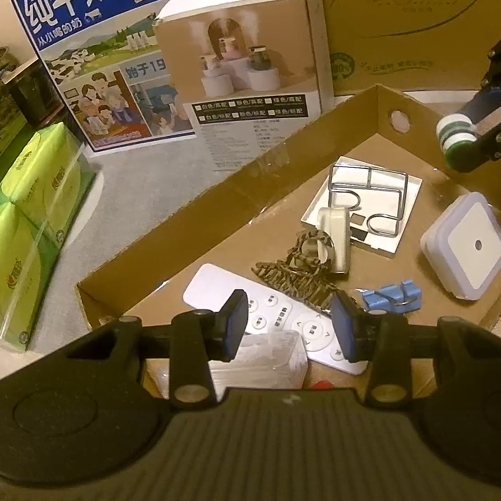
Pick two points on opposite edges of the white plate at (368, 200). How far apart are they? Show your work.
Physical span ≈ 8.5 cm
Edge pixels: (323, 185), (408, 218)
Span in pixels = √((408 - 323)² + (218 - 185)²) = 91 px
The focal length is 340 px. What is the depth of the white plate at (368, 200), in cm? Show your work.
Depth = focal length · physical span / span in pixels = 340 · 8.5 / 91 = 31.8 cm
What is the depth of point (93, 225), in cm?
34.3
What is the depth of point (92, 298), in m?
0.226
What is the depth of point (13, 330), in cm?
23.3
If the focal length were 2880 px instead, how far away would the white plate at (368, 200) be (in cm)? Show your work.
Depth = focal length · physical span / span in pixels = 2880 · 8.5 / 91 = 269.0 cm
